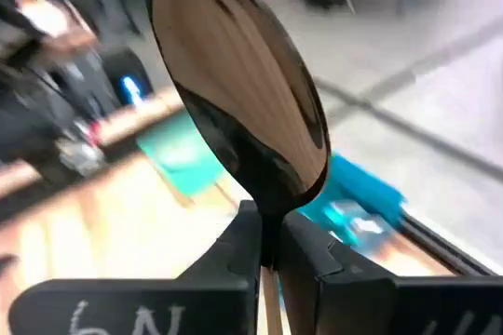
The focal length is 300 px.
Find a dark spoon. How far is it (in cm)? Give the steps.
Pixel: (246, 102)
Edges: (203, 136), (312, 83)
Span in the image = sqrt((312 - 203)^2 + (136 - 83)^2) = 121 px
Actual span: about 3.2 cm
Depth = focal length * actual span / span in the image = 300 * 3.2 / 121 = 7.9 cm
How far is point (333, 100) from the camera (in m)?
2.020
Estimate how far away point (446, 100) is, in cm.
179.7
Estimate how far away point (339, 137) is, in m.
1.753
